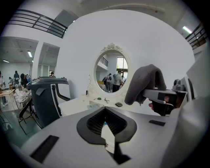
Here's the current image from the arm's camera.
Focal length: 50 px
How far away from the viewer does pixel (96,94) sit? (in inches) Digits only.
27.8
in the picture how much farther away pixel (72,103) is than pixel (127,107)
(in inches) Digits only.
3.3
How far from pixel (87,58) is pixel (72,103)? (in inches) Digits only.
28.5
